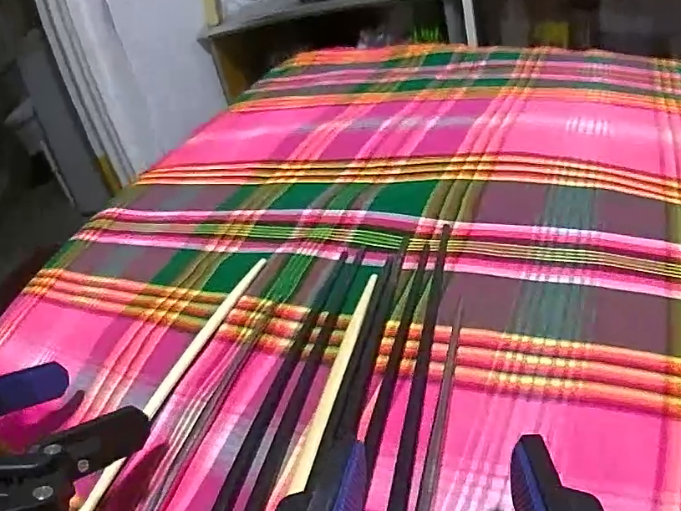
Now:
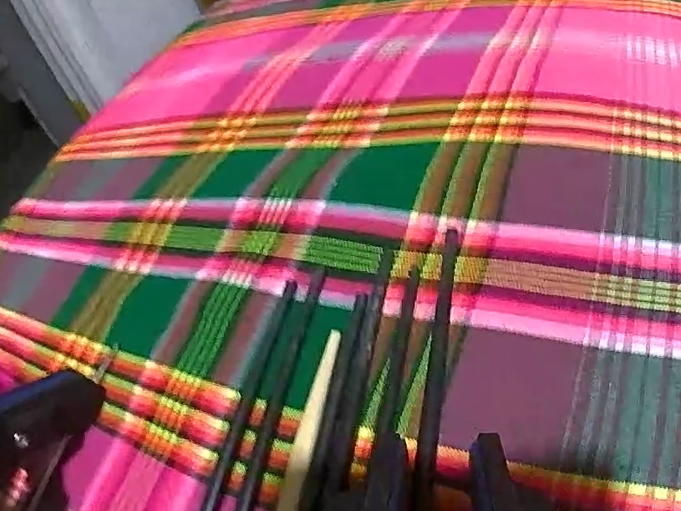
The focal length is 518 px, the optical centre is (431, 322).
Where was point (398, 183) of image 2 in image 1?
[412, 202]
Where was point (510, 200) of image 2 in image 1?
[481, 210]
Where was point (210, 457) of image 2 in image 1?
[288, 342]
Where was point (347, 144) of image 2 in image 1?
[378, 181]
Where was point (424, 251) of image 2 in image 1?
[428, 237]
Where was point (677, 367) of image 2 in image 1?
[576, 286]
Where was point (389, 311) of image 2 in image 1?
[406, 266]
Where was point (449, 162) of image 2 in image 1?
[445, 191]
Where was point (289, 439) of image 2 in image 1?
[343, 329]
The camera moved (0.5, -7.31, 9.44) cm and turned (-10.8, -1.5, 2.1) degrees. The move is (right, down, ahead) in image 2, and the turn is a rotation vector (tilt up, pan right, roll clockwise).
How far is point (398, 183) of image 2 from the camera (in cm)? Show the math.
In image 1: (412, 202)
Lens distortion: small
Without the rotation = (412, 202) rotated by (10.8, 1.5, -2.1) degrees = (418, 94)
Parallax in y = 94 - 183 = -89 px
Pixels from centre = 94 - 322 = -228 px
Depth = (focal length * move down - pixels from centre * move ahead) / parallax = (518 * (-7.31) - (-228) * 9.44) / (-89) = (-3786.58 - (-2152.32)) / (-89) = -1634.26 / (-89) = 18.4 cm
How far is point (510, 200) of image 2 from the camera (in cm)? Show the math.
In image 1: (481, 210)
Lens distortion: small
Without the rotation = (481, 210) rotated by (10.8, 1.5, -2.1) degrees = (492, 99)
Parallax in y = 99 - 200 = -101 px
Pixels from centre = 99 - 322 = -223 px
Depth = (focal length * move down - pixels from centre * move ahead) / parallax = (518 * (-7.31) - (-223) * 9.44) / (-101) = (-3786.58 - (-2105.12)) / (-101) = -1681.46 / (-101) = 16.6 cm
